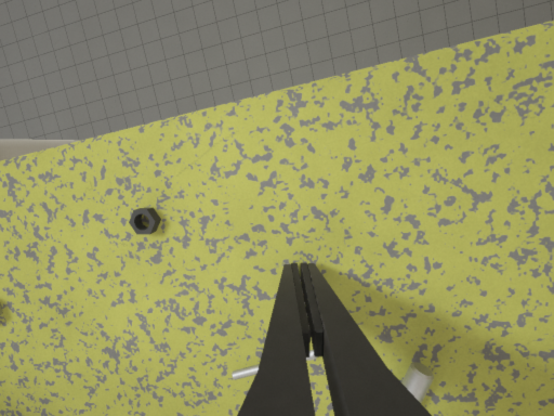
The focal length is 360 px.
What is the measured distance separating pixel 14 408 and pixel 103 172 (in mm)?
127

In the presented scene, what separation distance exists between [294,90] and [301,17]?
2.224ft

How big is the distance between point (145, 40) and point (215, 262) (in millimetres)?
784

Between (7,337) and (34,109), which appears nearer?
(7,337)

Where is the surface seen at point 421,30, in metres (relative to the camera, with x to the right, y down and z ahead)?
(0.270, -0.331, 0.681)

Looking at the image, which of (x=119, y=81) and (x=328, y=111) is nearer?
(x=328, y=111)

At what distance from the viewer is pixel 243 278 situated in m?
0.14

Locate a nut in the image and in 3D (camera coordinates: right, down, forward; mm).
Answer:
[139, 223], at (-54, 6, 142)

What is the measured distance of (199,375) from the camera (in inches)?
5.97

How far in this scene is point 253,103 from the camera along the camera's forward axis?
12.8cm

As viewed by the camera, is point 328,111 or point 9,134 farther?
point 9,134

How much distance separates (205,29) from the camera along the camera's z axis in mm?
752

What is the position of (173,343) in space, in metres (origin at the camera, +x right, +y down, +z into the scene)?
(-0.043, 0.056, 0.151)

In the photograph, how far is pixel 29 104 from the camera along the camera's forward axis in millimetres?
853

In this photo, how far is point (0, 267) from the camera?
0.16m

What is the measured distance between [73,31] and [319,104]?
0.90 metres

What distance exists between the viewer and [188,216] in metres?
0.14

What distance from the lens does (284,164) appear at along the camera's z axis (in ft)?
0.43
